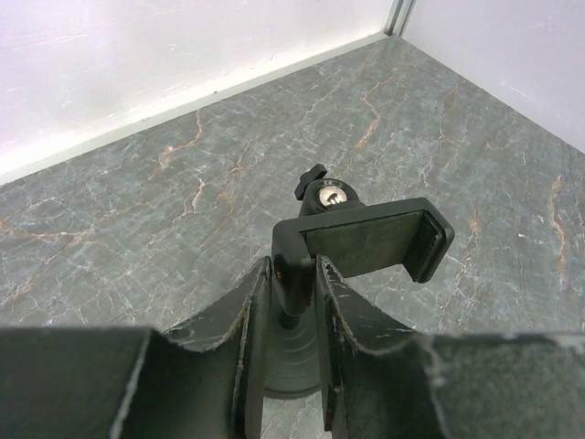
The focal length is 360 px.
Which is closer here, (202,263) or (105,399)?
(105,399)

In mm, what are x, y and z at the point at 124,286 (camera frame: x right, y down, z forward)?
(-151, 57, 310)

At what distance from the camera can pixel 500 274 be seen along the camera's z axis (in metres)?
0.377

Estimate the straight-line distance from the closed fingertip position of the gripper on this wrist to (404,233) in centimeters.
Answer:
5.1

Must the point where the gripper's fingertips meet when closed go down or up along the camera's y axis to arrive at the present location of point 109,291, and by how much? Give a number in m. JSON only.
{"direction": "down", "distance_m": 0.042}

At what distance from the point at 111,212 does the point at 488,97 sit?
1.888 feet

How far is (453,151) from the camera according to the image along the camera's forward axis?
0.483 meters

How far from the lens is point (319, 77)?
53.7cm

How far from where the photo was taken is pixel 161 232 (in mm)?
345

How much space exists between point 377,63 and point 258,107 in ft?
0.792

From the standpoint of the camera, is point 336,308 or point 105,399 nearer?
point 105,399

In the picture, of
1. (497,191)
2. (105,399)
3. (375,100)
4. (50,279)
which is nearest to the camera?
(105,399)

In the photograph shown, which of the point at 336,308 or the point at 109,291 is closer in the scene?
the point at 336,308

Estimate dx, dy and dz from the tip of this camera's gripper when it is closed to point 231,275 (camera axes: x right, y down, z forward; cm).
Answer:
(-5.9, 3.2, 18.1)

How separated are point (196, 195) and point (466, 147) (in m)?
0.367

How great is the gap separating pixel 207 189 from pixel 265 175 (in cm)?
6.7

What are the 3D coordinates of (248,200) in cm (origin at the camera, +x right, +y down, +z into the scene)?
(-5.3, -2.1, 38.3)

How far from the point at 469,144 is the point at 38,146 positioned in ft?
1.747

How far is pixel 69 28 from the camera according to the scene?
33.5 cm

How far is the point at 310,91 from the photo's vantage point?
0.513m

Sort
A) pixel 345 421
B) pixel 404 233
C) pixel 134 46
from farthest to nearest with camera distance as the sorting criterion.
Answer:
pixel 134 46
pixel 404 233
pixel 345 421

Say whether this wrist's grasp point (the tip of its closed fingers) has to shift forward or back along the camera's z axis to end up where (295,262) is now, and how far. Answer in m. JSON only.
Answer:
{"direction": "back", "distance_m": 0.019}

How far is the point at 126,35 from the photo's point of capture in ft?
1.224

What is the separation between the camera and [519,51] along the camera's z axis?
0.562m

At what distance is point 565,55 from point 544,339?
66.5 cm

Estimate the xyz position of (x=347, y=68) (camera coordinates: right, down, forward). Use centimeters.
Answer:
(7.9, -24.1, 56.4)

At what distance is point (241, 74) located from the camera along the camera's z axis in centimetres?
51.9
